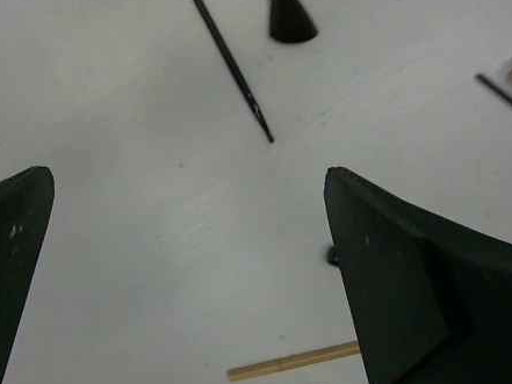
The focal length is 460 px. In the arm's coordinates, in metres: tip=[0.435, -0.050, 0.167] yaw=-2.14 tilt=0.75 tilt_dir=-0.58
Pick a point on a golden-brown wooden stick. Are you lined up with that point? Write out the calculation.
Golden-brown wooden stick: at (283, 364)
Where the gripper would land if it went straight down: (195, 120)
Error right in the picture ≈ 0.066 m
Error up in the picture ≈ -0.190 m
Picture right, in the arm's axes = (cos(yaw), sin(yaw)) = (cos(-2.14), sin(-2.14)) = (-0.539, -0.842)
Picture up, in the arm's axes = (-sin(yaw), cos(yaw)) = (0.842, -0.539)
Move = error right * picture right + error up * picture up = 0.066 * (-0.539, -0.842) + (-0.190) * (0.842, -0.539) = (-0.196, 0.047) m
New position = tip + move = (0.435, -0.050) + (-0.196, 0.047) = (0.239, -0.003) m
Length of the move = sqrt((-0.196)^2 + 0.047^2) = 0.202 m
Lined up (within 0.02 m)? 0.202 >= 0.02, so no
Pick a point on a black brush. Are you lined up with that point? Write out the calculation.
Black brush: at (290, 23)
Where the gripper would land if it went straight down: (195, 120)
Error right in the picture ≈ 0.062 m
Error up in the picture ≈ 0.063 m
Picture right, in the arm's axes = (cos(yaw), sin(yaw)) = (cos(-2.14), sin(-2.14)) = (-0.539, -0.842)
Picture up, in the arm's axes = (-sin(yaw), cos(yaw)) = (0.842, -0.539)
Move = error right * picture right + error up * picture up = 0.062 * (-0.539, -0.842) + 0.063 * (0.842, -0.539) = (0.020, -0.086) m
New position = tip + move = (0.435, -0.050) + (0.020, -0.086) = (0.455, -0.136) m
Length of the move = sqrt(0.020^2 + (-0.086)^2) = 0.088 m
Lined up (within 0.02 m)? 0.088 >= 0.02, so no
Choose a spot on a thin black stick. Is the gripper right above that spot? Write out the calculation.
Thin black stick: at (218, 40)
Where the gripper would land if it went straight down: (195, 120)
Error right in the picture ≈ 0.016 m
Error up in the picture ≈ 0.053 m
Picture right, in the arm's axes = (cos(yaw), sin(yaw)) = (cos(-2.14), sin(-2.14)) = (-0.539, -0.842)
Picture up, in the arm's axes = (-sin(yaw), cos(yaw)) = (0.842, -0.539)
Move = error right * picture right + error up * picture up = 0.016 * (-0.539, -0.842) + 0.053 * (0.842, -0.539) = (0.036, -0.042) m
New position = tip + move = (0.435, -0.050) + (0.036, -0.042) = (0.471, -0.092) m
Length of the move = sqrt(0.036^2 + (-0.042)^2) = 0.055 m
Lined up (within 0.02 m)? 0.055 >= 0.02, so no
